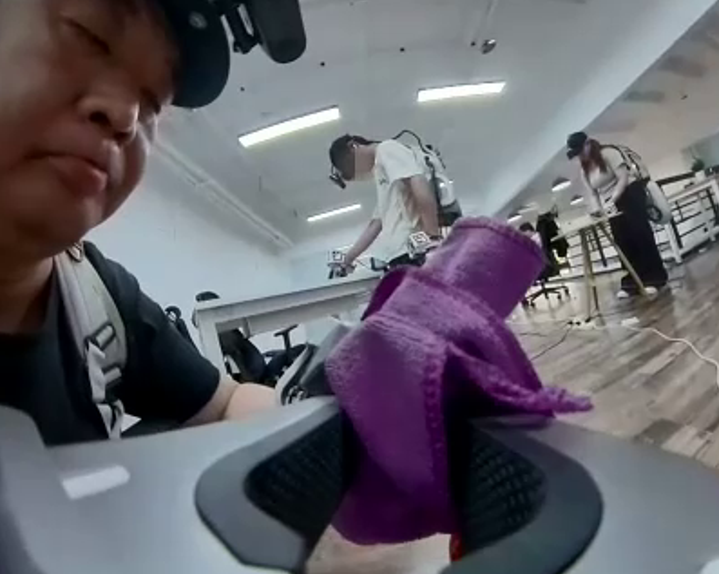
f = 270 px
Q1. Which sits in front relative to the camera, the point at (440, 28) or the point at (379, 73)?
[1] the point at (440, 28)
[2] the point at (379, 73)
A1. 1

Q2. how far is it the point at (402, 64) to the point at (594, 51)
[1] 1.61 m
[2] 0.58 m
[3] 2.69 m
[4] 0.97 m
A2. 3

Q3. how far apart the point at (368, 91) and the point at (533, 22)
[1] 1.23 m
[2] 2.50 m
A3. 2

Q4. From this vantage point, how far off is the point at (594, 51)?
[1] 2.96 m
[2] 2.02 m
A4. 2

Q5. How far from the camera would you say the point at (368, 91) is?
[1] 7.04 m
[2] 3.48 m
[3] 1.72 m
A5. 2

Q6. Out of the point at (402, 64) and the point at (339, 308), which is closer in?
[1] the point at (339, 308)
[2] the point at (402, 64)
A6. 1

